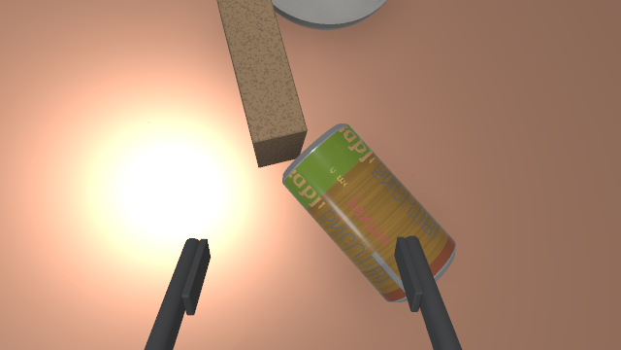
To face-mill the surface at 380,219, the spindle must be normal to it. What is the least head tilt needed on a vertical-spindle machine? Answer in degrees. 8°
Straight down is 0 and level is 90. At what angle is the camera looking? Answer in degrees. 12°
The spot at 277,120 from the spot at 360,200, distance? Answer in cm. 7.5 centimetres
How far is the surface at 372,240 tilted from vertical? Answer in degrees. 58°
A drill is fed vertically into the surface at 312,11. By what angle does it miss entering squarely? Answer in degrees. 0°
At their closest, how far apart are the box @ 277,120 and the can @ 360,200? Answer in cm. 0.6 centimetres
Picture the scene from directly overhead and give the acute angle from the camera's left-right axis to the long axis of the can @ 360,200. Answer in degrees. 48°
